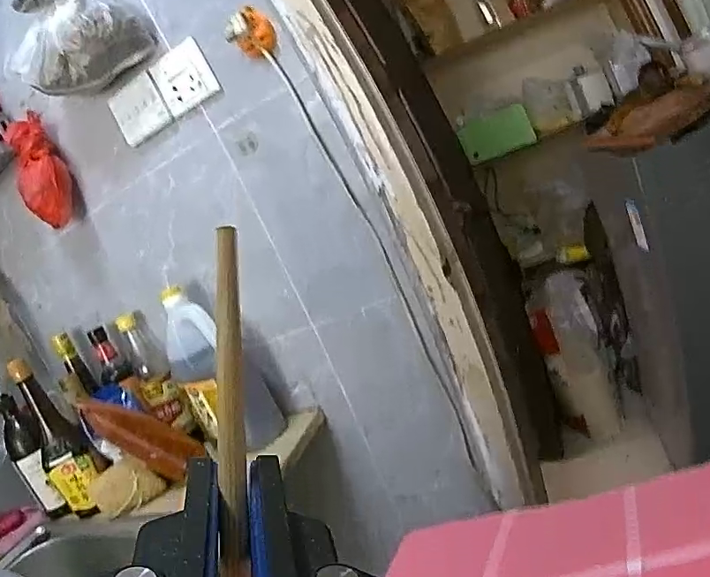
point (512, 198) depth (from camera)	1.904 m
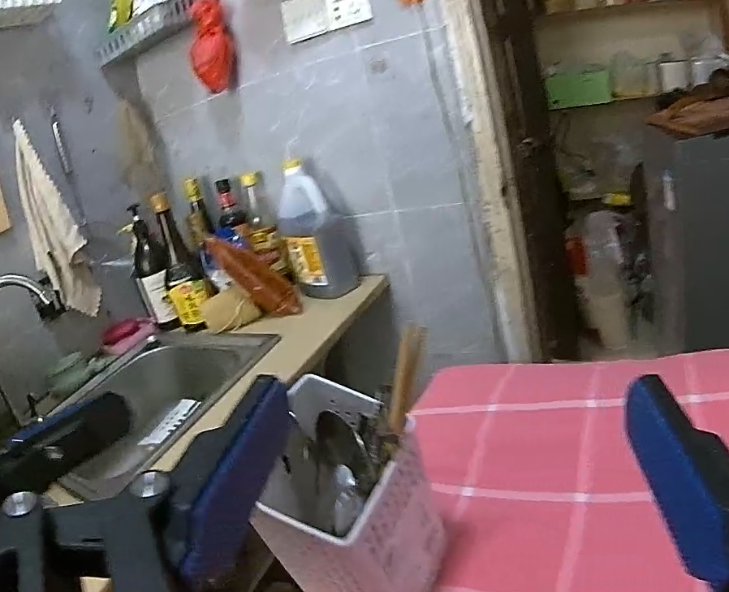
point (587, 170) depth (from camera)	1.833 m
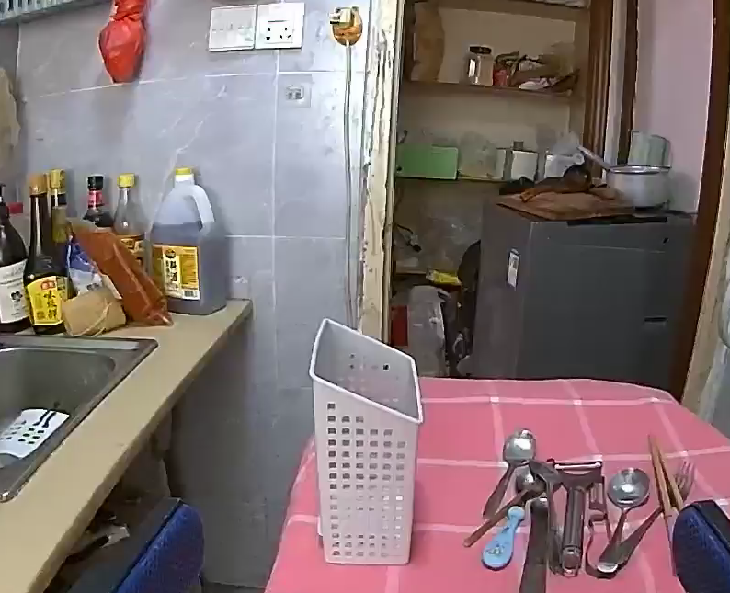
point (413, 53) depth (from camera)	2.109 m
